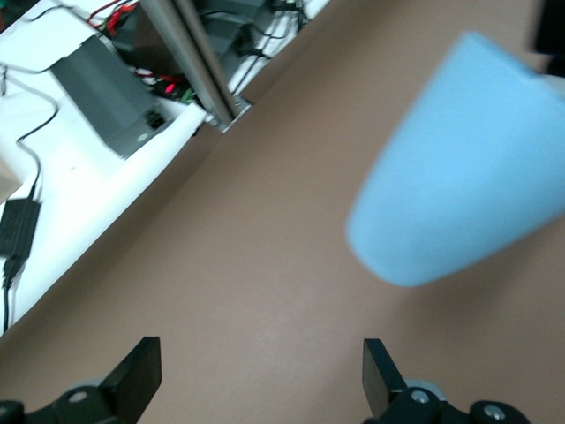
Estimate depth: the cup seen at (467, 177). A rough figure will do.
The depth is 0.15m.

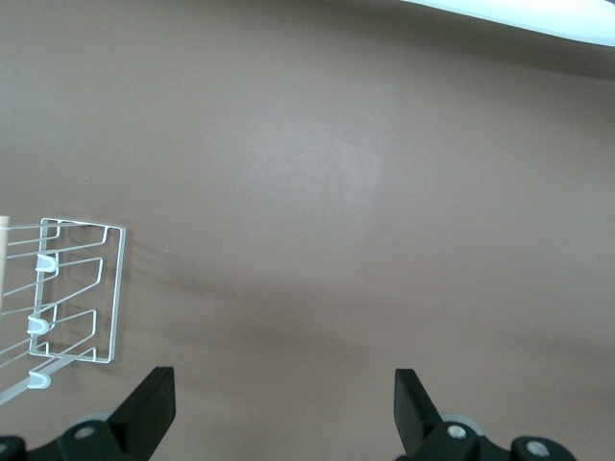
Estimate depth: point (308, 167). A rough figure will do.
The depth is 0.60m.

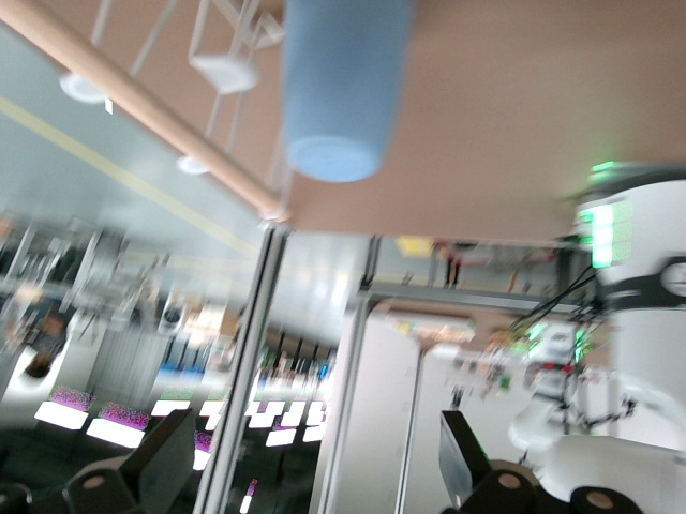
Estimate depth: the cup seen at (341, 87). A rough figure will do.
The depth is 0.23m.

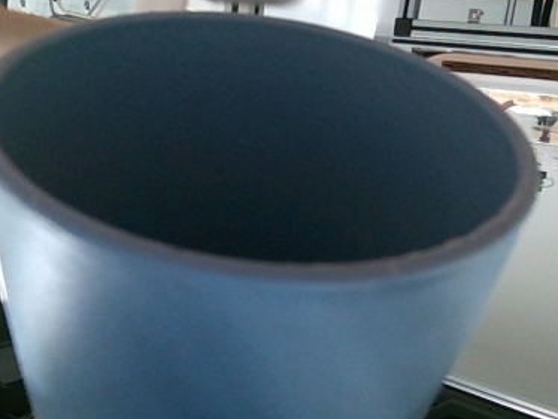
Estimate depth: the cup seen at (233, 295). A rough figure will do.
The depth is 0.06m.

